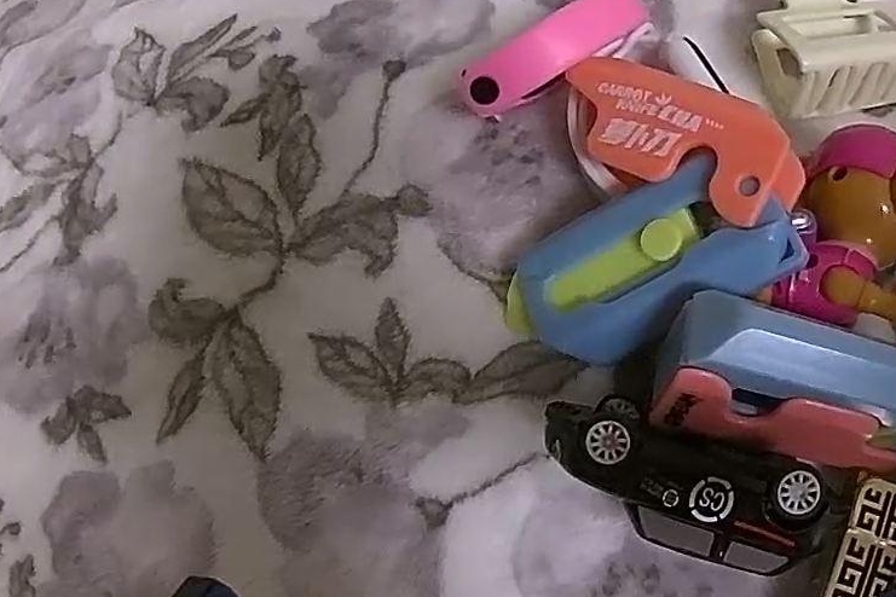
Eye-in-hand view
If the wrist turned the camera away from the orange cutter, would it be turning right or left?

left

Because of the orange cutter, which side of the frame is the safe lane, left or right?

left

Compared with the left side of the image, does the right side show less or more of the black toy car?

more

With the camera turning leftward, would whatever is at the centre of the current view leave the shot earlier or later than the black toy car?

later

